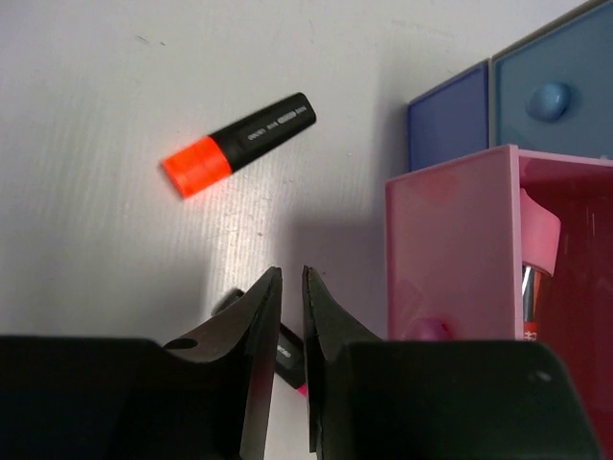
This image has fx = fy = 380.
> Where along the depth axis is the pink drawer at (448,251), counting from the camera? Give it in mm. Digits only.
152
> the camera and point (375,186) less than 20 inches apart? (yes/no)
yes
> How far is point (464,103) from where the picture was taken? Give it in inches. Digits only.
9.7
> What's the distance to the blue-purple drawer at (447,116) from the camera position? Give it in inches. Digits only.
10.2
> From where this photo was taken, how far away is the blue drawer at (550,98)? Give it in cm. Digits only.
18.4
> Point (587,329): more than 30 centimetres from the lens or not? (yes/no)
no
